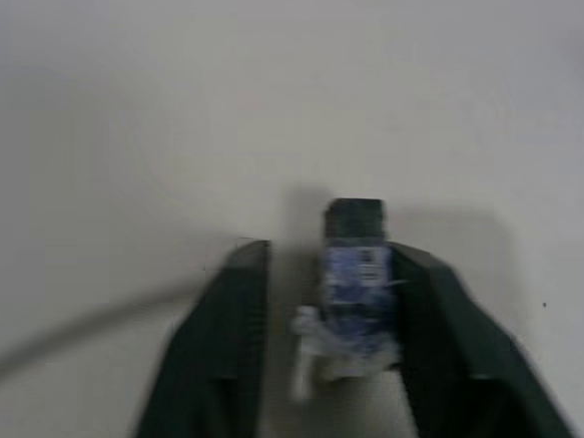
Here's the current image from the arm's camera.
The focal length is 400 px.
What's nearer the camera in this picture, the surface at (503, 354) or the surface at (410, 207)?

surface at (503, 354)

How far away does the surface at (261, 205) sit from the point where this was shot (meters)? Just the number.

0.109

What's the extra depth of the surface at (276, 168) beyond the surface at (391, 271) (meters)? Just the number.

0.026

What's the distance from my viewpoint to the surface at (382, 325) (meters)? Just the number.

0.084

